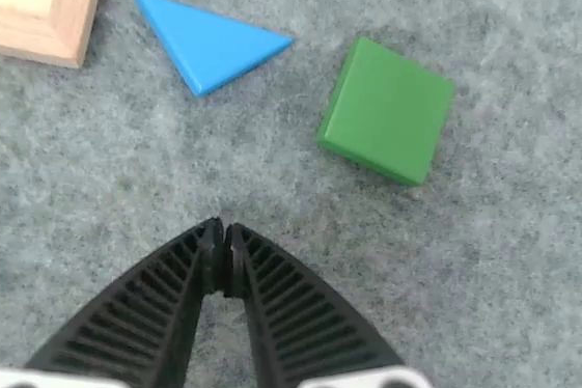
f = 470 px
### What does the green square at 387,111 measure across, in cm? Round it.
4 centimetres

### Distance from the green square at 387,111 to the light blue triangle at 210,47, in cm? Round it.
6 centimetres

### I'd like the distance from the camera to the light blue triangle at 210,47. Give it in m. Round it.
0.14 metres

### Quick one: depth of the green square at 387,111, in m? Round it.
0.14 metres

